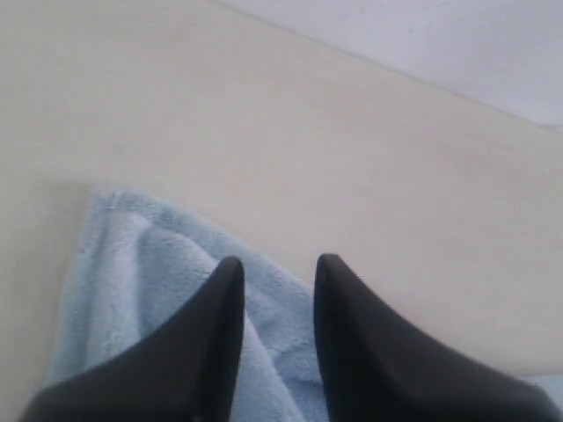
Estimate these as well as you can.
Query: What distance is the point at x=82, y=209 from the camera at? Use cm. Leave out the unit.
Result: 28.2
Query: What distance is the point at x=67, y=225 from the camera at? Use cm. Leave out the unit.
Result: 27.4
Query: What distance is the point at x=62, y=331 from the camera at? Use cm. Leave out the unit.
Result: 23.7
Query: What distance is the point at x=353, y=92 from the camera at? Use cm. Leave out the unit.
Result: 43.4
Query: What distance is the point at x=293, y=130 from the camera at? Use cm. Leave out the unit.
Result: 37.9
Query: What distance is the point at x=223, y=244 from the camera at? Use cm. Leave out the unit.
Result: 28.8
